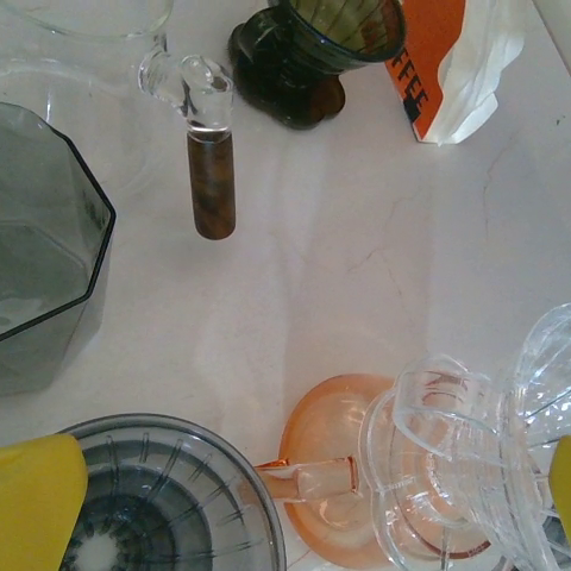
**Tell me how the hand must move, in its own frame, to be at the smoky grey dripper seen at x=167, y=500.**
left: 0.059 m, down: 0.086 m, forward: 0.060 m

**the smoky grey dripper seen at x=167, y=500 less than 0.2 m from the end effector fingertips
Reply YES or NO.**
YES

